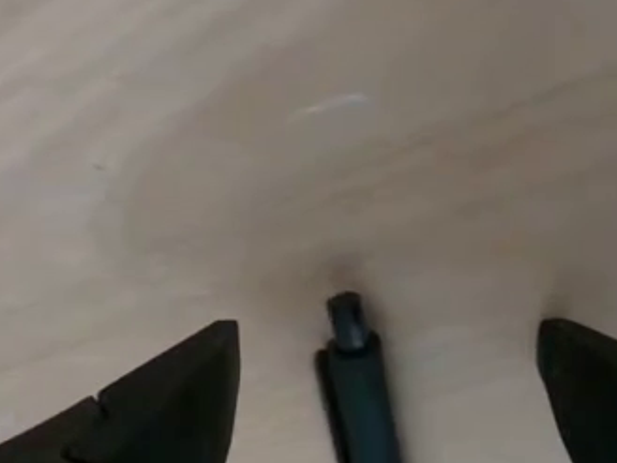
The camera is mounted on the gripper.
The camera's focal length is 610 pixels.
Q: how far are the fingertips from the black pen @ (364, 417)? About 1.5 cm from the black pen @ (364, 417).
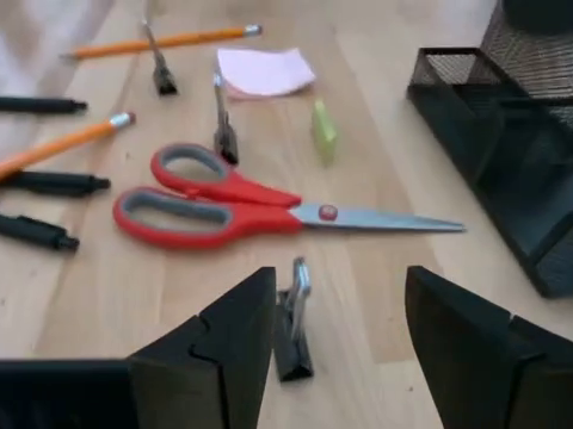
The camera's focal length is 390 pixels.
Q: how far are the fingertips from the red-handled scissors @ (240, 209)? About 11.1 cm from the red-handled scissors @ (240, 209).
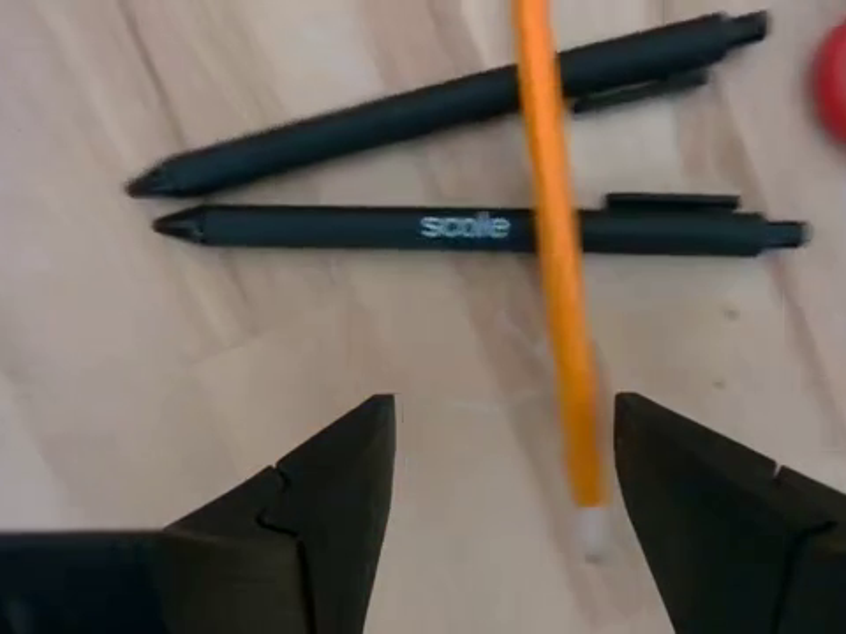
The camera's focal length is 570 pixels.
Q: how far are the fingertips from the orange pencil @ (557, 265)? About 3.3 cm from the orange pencil @ (557, 265).
